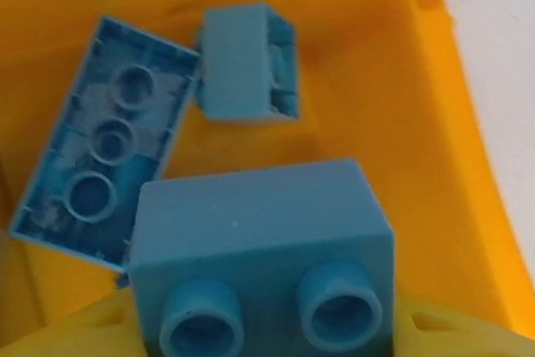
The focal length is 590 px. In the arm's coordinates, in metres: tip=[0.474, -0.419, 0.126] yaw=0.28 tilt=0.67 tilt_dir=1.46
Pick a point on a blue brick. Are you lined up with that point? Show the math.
Blue brick: pixel (261, 267)
Where the gripper would land if it went straight down: (279, 326)
Offset right in the image: about -0.010 m
Offset up in the image: about 0.012 m
Image right, in the arm's axes = (cos(yaw), sin(yaw)) = (cos(0.28), sin(0.28)) = (0.961, 0.276)
Image up, in the arm's axes = (-sin(yaw), cos(yaw)) = (-0.276, 0.961)
Move = offset right * image right + offset up * image up = -0.010 * (0.961, 0.276) + 0.012 * (-0.276, 0.961) = (-0.013, 0.009) m
Target = tip + move = (0.474, -0.419) + (-0.013, 0.009) = (0.461, -0.410) m
Distance to move = sqrt((-0.013)^2 + 0.009^2) = 0.016 m
Lined up (within 0.02 m)? 0.016 < 0.02, so yes
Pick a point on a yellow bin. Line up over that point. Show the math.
Yellow bin: pixel (460, 139)
Where the gripper would land if it went straight down: (279, 326)
Offset right in the image: about 0.048 m
Offset up in the image: about 0.033 m
Image right, in the arm's axes = (cos(yaw), sin(yaw)) = (cos(0.28), sin(0.28)) = (0.961, 0.276)
Image up, in the arm's axes = (-sin(yaw), cos(yaw)) = (-0.276, 0.961)
Move = offset right * image right + offset up * image up = 0.048 * (0.961, 0.276) + 0.033 * (-0.276, 0.961) = (0.037, 0.045) m
Target = tip + move = (0.474, -0.419) + (0.037, 0.045) = (0.511, -0.374) m
Distance to move = sqrt(0.037^2 + 0.045^2) = 0.058 m
Lined up already (within 0.02 m)? 0.058 >= 0.02, so no
